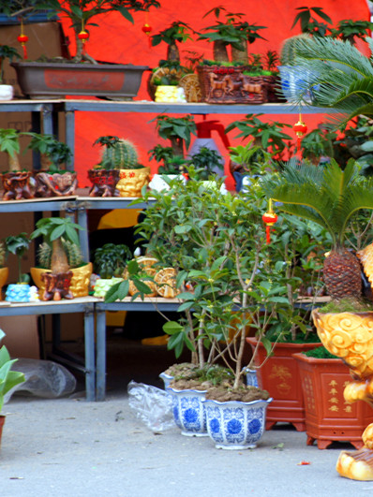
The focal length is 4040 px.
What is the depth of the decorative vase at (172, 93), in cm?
1583.0
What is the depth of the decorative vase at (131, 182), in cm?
1575.0
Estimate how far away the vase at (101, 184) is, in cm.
1572.0
